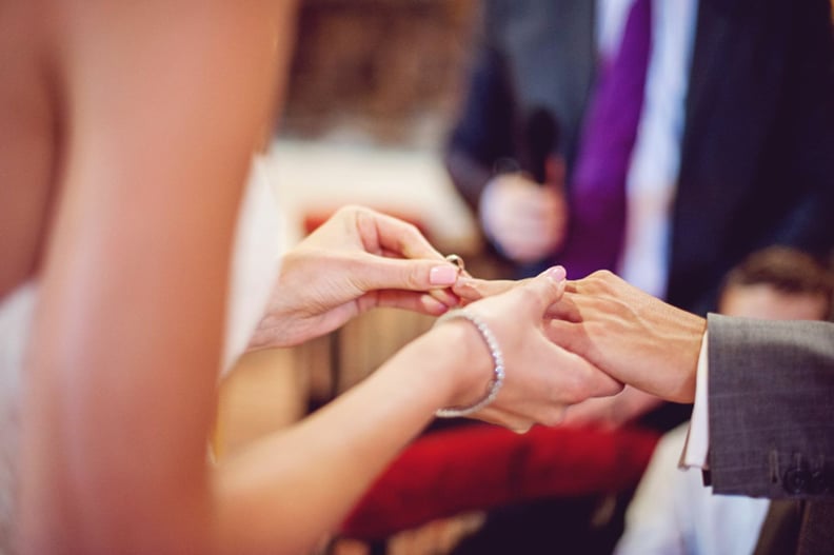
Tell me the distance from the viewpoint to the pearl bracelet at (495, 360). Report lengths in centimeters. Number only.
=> 71.8
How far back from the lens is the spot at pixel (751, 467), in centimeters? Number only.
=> 76.1
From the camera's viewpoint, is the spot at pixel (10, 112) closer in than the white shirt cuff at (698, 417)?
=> Yes.
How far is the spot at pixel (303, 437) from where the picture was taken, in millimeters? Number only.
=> 641
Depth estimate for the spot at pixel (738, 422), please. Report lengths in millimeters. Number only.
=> 767
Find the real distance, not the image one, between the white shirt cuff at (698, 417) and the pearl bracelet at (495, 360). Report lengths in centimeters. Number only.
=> 15.6
